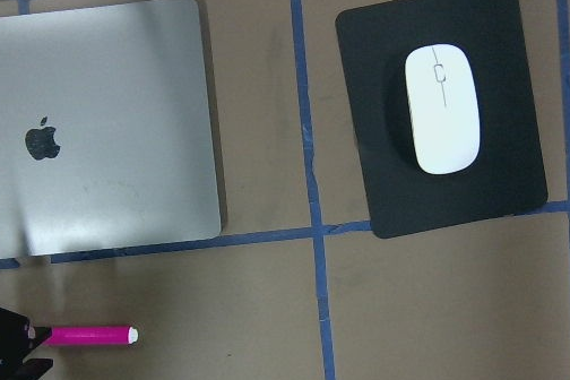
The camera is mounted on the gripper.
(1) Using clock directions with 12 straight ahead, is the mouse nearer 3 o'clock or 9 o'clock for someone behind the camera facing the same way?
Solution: 3 o'clock
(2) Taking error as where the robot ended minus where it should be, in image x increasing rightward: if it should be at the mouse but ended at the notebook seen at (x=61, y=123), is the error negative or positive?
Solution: negative
